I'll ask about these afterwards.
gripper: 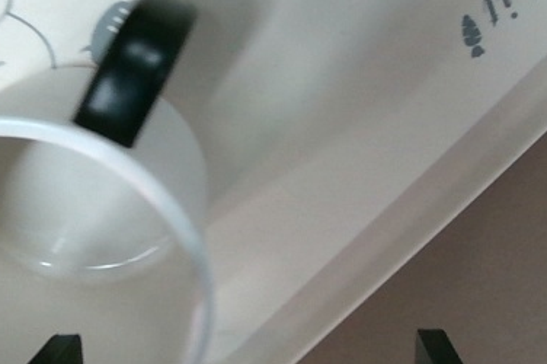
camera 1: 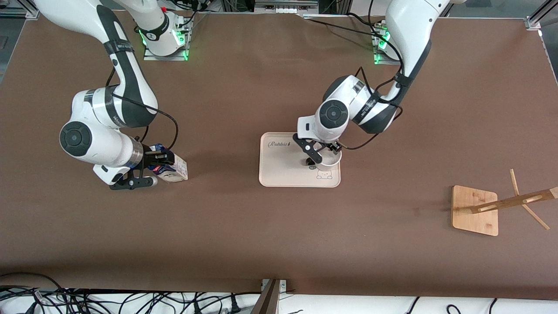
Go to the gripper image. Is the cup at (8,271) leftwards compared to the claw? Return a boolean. true
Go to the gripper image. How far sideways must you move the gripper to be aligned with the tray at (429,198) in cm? 6.8cm right
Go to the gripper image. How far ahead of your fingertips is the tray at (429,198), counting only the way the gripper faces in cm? 7.0cm
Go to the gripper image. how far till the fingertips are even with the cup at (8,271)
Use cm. 3.5cm
